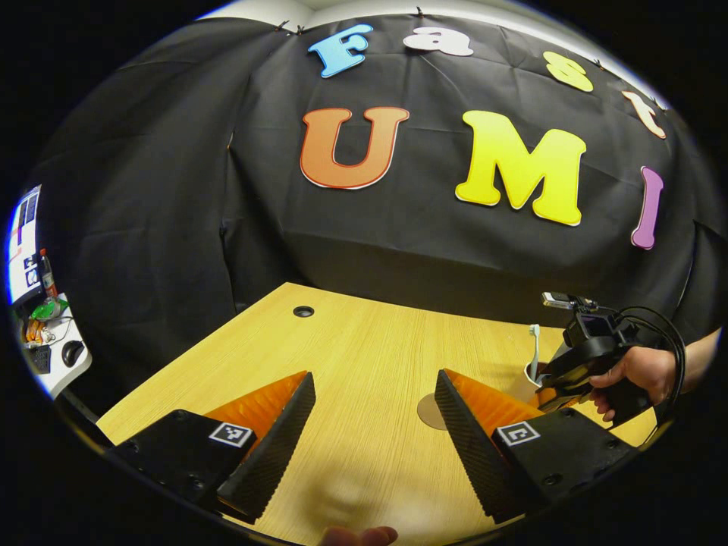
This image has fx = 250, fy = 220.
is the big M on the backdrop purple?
No, the M is yellow.
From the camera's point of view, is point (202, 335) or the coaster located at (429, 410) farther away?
point (202, 335)
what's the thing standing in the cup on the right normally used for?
It looks like a toothbrush, which is used for cleaning teeth.
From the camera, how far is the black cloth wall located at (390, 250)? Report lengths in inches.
24.2
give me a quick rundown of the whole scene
A fisheye view over a light wood table, with two black and orange gripper fingers in the foreground. A black cloth backdrop behind the table has colorful letters spelling Fast UMI. On the right a hand holds a black handheld device next to a cup, and a white desk with a screen and a bottle is at the far left.
